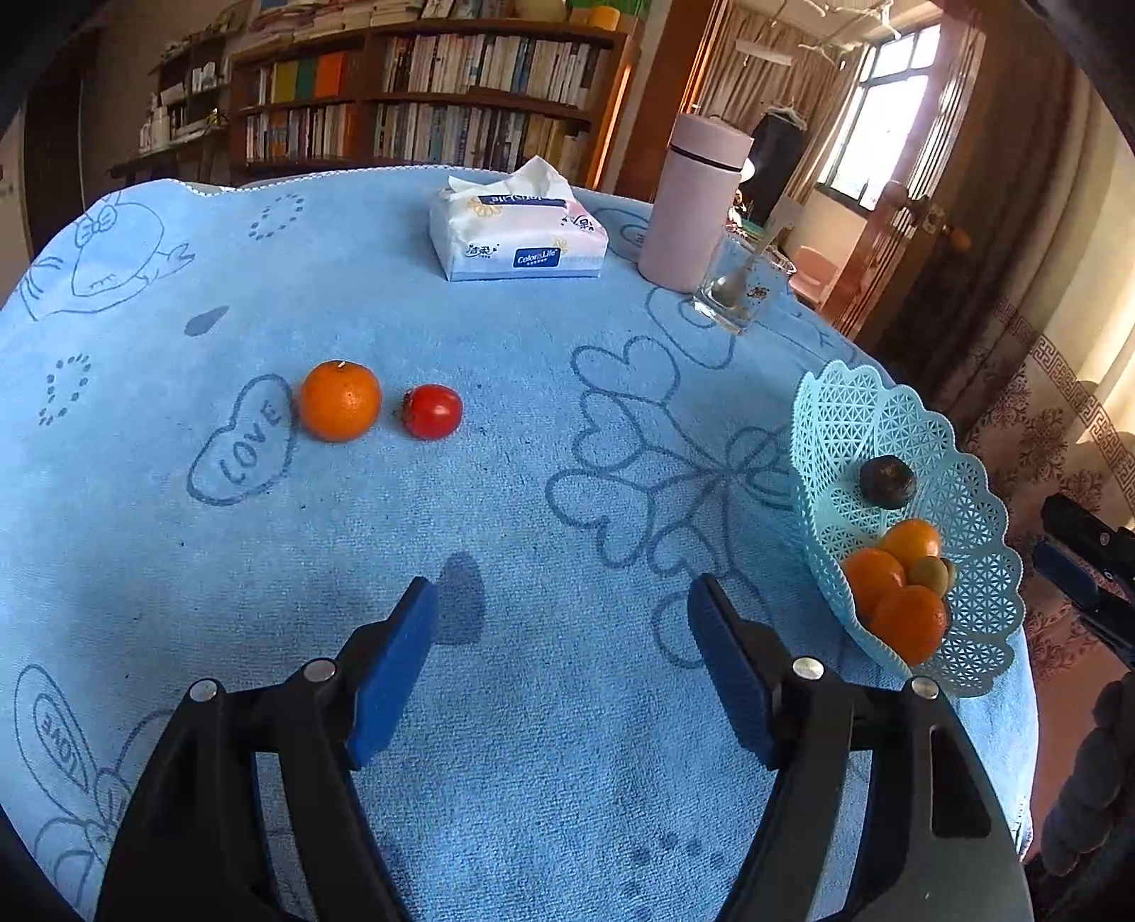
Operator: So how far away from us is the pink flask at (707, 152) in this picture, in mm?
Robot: 254mm.
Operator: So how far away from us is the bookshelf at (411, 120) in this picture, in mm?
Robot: 1013mm.
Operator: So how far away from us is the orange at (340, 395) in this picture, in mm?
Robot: 168mm.
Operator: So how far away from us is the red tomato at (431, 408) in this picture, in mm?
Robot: 187mm.
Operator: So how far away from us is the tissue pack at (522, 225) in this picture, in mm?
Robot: 277mm.
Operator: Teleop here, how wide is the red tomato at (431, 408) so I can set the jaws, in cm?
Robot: 3cm.
